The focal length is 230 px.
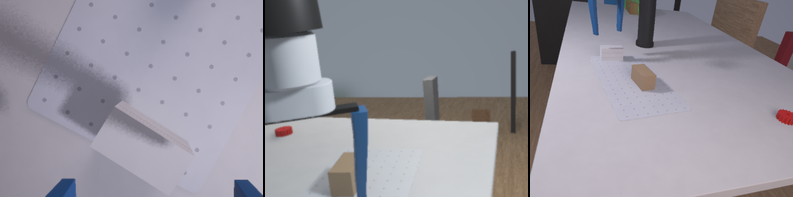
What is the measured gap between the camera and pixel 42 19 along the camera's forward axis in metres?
0.256

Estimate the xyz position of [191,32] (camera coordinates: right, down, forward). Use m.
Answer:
(0.065, -0.072, 0.239)

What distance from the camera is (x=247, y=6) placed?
23.0 centimetres

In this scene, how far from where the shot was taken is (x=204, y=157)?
251 mm

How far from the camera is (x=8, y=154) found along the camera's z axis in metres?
0.276

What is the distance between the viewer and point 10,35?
0.261 metres

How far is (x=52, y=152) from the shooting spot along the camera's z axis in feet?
0.886

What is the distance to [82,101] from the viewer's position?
0.850 feet

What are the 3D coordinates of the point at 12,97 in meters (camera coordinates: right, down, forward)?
(-0.134, -0.002, 0.268)

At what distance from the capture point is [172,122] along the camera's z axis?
251 millimetres

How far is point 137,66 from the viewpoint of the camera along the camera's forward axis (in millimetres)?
249
